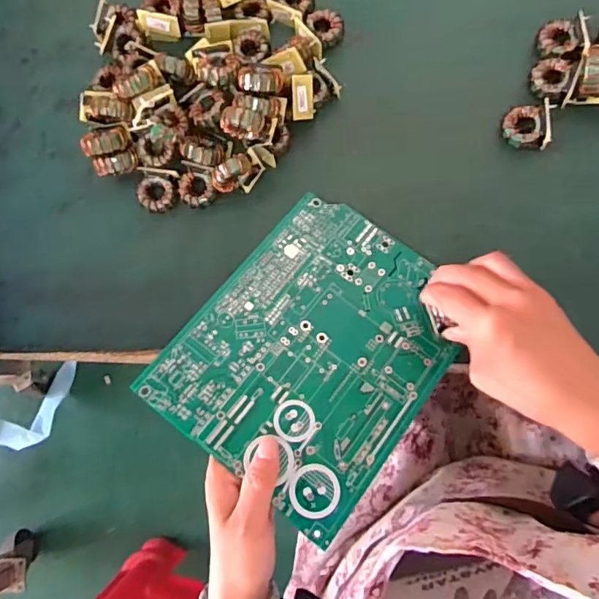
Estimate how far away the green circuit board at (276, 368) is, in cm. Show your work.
Edges: (410, 248), (226, 468)
True span ≈ 22.0 cm
Span in pixels = √((410 − 226)² + (468 − 248)²) = 287 px
Focal length ≈ 510 px
Distance = focal length × true span / span in pixels = 510 × 22.0 / 287 = 39.1 cm
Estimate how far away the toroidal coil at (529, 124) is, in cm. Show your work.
Edges: (543, 99), (543, 149)
True span ≈ 4.2 cm
Span in pixels = 149 − 99 = 50 px
Distance = focal length × true span / span in pixels = 510 × 4.2 / 50 = 42.8 cm
